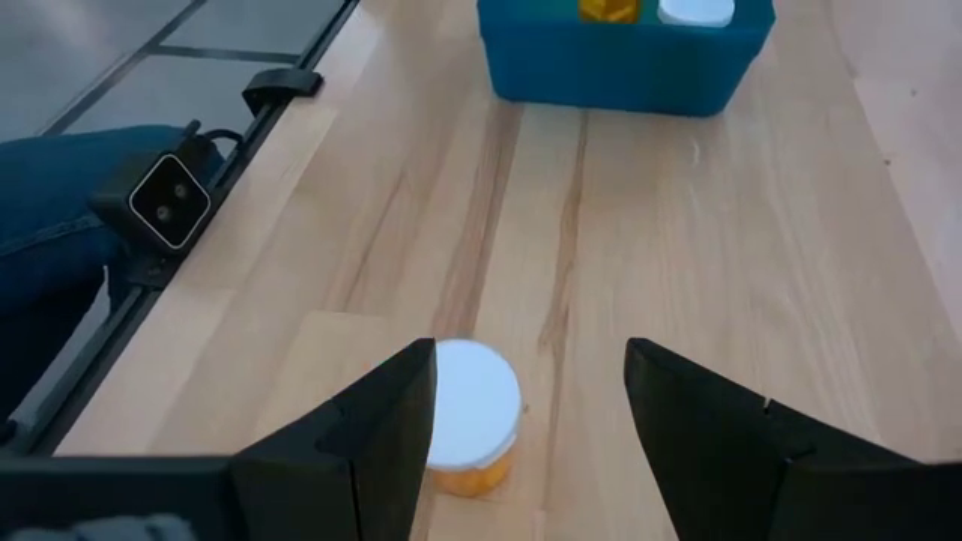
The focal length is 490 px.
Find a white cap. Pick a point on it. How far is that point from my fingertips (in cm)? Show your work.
Where the fingertips would meet: at (530, 357), depth ≈ 10.9 cm
White cap: at (478, 391), depth ≈ 16.5 cm
Forward = object depth - fingertip depth = 16.5 - 10.9 = 5.6 cm
Right of the fingertips ≈ -1.2 cm
Down from the fingertips ≈ 2.1 cm
Distance = sqrt(forward^2 + right^2 + down^2) = sqrt(5.6^2 + (-1.2)^2 + 2.1^2) = 6.1 cm
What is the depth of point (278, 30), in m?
2.114
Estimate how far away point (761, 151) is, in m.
0.318
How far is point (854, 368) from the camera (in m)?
0.229
